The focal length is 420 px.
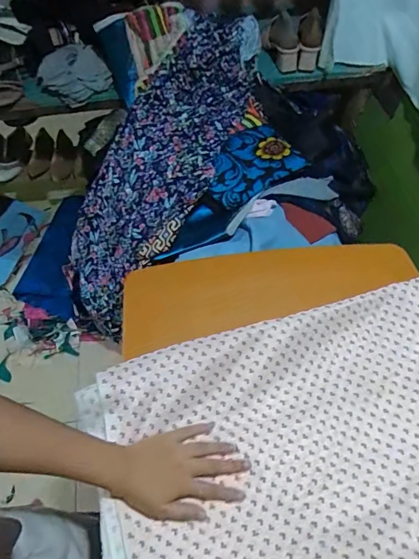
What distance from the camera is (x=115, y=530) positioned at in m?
0.468

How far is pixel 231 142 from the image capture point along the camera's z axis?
0.946m

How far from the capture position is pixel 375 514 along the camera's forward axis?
1.602ft

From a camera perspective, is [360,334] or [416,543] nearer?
[416,543]

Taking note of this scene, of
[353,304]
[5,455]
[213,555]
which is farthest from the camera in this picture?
[353,304]

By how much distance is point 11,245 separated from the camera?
4.916ft

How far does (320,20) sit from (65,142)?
3.187 ft

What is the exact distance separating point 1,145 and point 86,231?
0.606 m

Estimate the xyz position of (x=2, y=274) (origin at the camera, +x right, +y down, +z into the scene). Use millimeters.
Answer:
(-727, -20, 1441)

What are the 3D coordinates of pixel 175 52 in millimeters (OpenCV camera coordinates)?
(-80, -538, 970)

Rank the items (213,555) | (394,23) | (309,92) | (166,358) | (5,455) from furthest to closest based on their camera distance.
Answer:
(309,92) > (394,23) > (166,358) > (213,555) > (5,455)

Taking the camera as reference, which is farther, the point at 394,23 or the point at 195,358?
the point at 394,23

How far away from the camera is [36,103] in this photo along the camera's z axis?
1074 millimetres

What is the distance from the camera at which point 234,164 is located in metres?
0.927

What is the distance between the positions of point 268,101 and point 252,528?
3.147ft

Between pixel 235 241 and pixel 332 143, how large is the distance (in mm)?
389

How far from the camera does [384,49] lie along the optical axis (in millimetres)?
1065

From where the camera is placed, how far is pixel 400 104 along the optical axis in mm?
1121

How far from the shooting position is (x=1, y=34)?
3.534ft

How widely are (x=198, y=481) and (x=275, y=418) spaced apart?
12.3 centimetres

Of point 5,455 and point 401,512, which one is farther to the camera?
point 401,512

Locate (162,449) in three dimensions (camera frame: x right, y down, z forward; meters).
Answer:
(-0.054, 0.194, 0.482)

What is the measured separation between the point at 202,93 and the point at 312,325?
681 mm
